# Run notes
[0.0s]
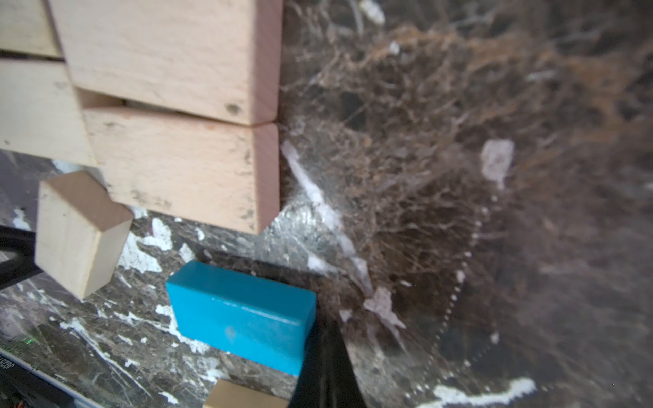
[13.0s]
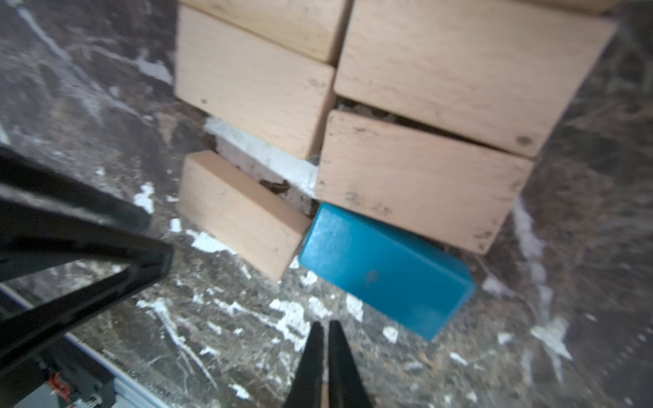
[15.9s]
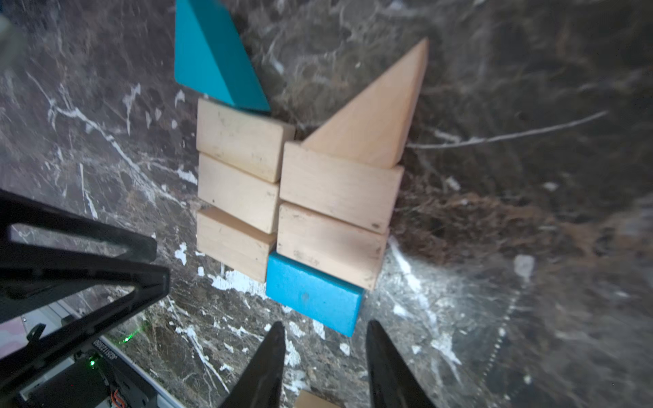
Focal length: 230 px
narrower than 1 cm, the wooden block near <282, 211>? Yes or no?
no
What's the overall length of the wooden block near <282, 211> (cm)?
6.1 cm or so.
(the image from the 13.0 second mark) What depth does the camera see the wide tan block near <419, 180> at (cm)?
7.2 cm from the camera.
